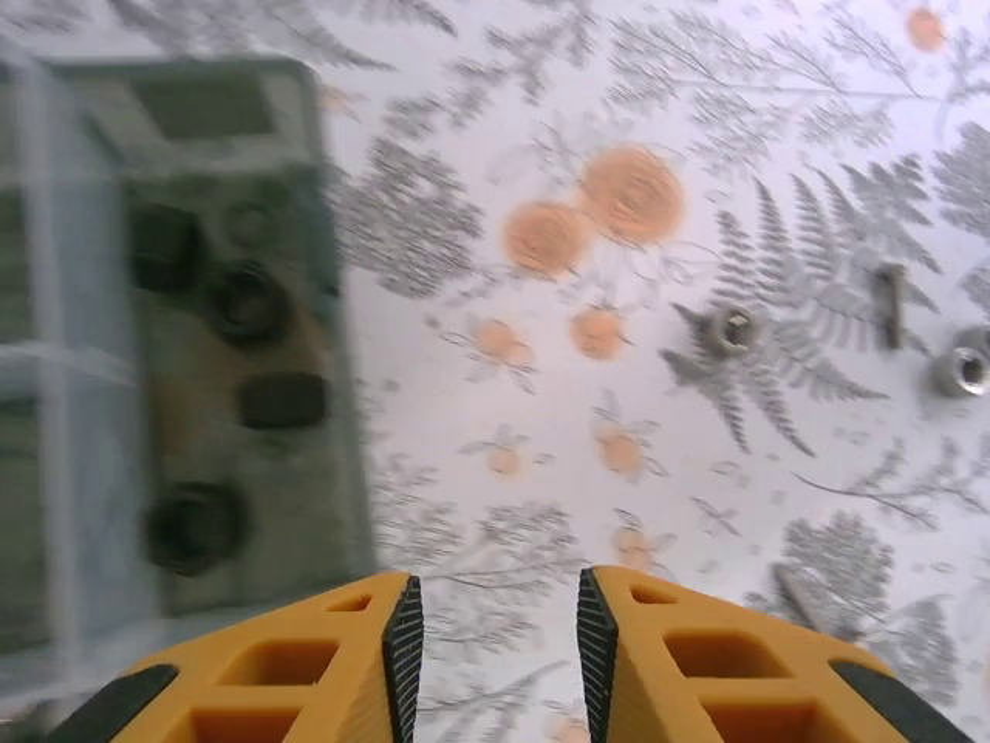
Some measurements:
Left/right offset of the hex nut at <197, 522> with respect to the end effector?
Answer:
8.6 cm to the left
In the direction the gripper is pointing, how far off is the hex nut at <197, 522>?
Answer:
approx. 6.8 cm
